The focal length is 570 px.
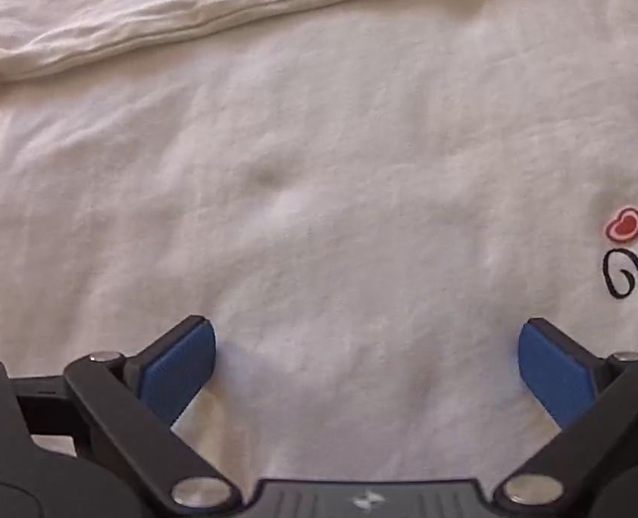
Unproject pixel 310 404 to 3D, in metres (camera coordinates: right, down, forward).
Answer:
(-0.003, 0.040, 0.153)

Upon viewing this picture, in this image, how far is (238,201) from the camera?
0.573 ft

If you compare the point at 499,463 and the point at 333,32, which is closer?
the point at 499,463

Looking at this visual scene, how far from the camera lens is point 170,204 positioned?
0.176 m

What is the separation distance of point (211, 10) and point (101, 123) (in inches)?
2.37

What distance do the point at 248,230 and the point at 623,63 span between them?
0.492 ft

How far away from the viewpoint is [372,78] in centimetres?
18.8

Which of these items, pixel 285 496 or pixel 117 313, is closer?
pixel 285 496

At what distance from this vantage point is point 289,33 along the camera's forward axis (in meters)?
0.197

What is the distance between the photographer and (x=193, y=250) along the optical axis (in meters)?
0.170

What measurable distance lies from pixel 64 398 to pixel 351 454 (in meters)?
0.083

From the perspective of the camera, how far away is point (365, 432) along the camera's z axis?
0.492 ft

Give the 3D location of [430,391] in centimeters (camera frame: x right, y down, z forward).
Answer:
(3.0, 3.7, 15.2)

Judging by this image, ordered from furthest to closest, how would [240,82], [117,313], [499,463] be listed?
[240,82] → [117,313] → [499,463]

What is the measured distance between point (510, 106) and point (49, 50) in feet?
0.566

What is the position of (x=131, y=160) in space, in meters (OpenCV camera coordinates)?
(-0.064, -0.032, 0.182)

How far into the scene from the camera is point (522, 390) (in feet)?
0.490

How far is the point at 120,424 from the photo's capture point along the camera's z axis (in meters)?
0.079

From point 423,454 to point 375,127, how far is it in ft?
0.338

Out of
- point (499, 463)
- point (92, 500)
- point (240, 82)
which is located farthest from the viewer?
point (240, 82)

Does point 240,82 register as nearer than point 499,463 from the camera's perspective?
No

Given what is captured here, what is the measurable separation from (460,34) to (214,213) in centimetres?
11.0

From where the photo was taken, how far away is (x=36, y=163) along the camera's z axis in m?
0.180
